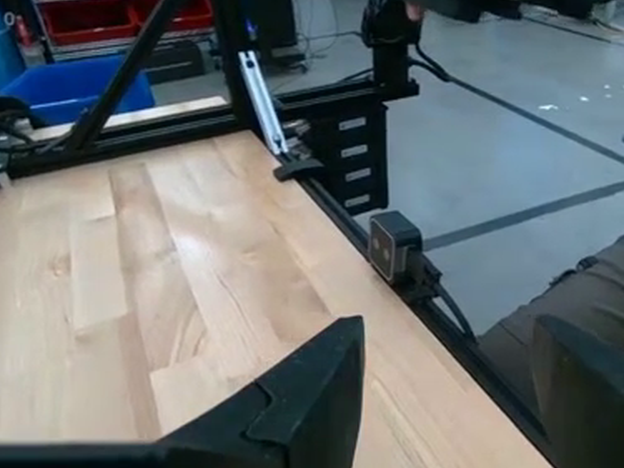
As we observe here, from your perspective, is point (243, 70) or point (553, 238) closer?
point (243, 70)

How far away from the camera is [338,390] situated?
0.082 meters

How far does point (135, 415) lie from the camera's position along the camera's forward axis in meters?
0.372

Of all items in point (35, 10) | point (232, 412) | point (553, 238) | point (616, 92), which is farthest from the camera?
point (35, 10)

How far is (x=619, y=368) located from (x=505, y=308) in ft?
5.520

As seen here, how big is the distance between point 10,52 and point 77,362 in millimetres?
4005

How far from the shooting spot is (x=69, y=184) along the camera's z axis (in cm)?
70.8

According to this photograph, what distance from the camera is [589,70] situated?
3590 millimetres

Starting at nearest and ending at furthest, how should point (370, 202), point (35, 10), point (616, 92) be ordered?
point (370, 202)
point (616, 92)
point (35, 10)

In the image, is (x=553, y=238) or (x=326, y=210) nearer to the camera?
(x=326, y=210)

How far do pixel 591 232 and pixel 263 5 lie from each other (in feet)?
8.633

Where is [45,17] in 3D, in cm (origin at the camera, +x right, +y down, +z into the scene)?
(-170.1, -140.5, 385.6)

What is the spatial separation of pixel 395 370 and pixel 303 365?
30.5cm

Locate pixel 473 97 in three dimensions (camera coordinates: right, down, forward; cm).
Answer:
(103.2, -87.5, 335.0)

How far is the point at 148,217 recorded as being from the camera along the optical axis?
609mm

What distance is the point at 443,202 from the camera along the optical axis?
2.275 meters

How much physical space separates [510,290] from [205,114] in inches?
49.17

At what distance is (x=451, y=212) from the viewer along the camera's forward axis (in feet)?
7.208

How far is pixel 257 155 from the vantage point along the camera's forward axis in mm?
724

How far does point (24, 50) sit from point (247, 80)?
3794mm

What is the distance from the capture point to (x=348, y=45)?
4283mm

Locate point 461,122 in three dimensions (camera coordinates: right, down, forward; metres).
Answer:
(0.860, -0.642, 3.017)

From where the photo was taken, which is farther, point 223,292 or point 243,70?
point 243,70
